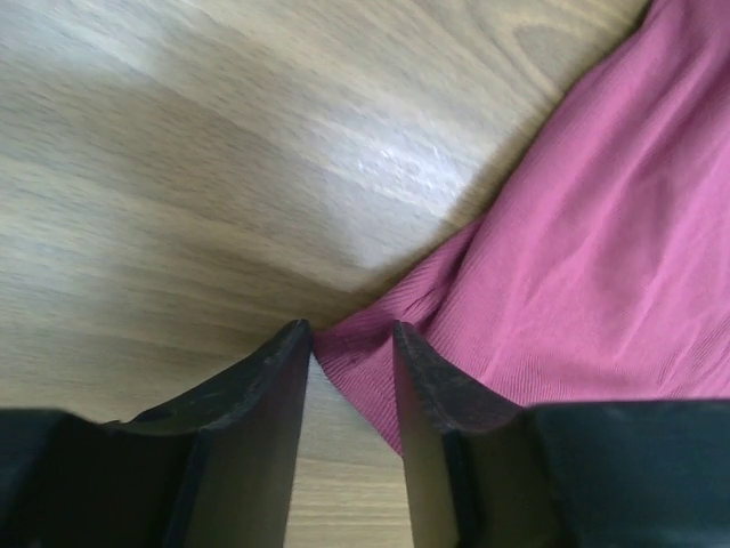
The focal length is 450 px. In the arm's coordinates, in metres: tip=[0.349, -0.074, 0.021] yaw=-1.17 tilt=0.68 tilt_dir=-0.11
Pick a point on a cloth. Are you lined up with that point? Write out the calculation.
Cloth: at (584, 291)
Going straight down, the gripper lands at: (347, 325)
Gap right in the image: about 0.106 m
Gap up in the image: about -0.001 m
Image right, in the arm's axes = (cos(yaw), sin(yaw)) = (cos(-1.17), sin(-1.17)) = (0.390, -0.921)
Image up, in the arm's axes = (-sin(yaw), cos(yaw)) = (0.921, 0.390)
Move = gap right * image right + gap up * image up = 0.106 * (0.390, -0.921) + (-0.001) * (0.921, 0.390) = (0.040, -0.098) m
New position = tip + move = (0.349, -0.074) + (0.040, -0.098) = (0.389, -0.172) m
Distance to move = sqrt(0.040^2 + (-0.098)^2) = 0.106 m
Lined up (within 0.02 m)? 0.106 >= 0.02, so no
